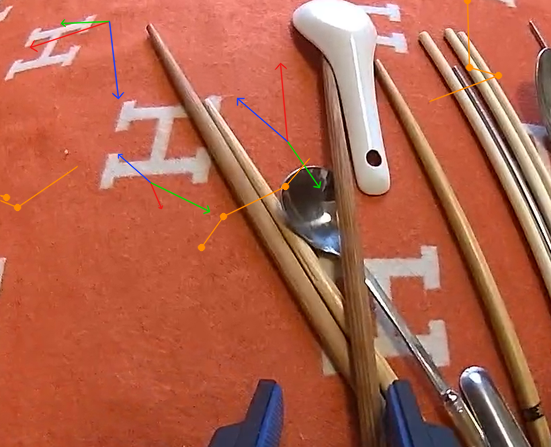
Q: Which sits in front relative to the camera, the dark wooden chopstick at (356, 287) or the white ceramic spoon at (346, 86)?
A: the dark wooden chopstick
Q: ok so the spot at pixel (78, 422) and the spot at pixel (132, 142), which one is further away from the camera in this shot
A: the spot at pixel (132, 142)
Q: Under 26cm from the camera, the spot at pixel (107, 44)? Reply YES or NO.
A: YES
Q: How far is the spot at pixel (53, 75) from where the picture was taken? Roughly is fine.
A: 19cm
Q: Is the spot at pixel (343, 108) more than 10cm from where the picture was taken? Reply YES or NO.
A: YES
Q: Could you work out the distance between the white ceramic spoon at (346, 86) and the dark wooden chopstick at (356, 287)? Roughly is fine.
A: 9cm
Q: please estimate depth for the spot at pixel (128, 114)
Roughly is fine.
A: 18cm
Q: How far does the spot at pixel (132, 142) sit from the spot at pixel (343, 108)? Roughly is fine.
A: 9cm
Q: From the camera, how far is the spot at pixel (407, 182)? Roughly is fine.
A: 16cm
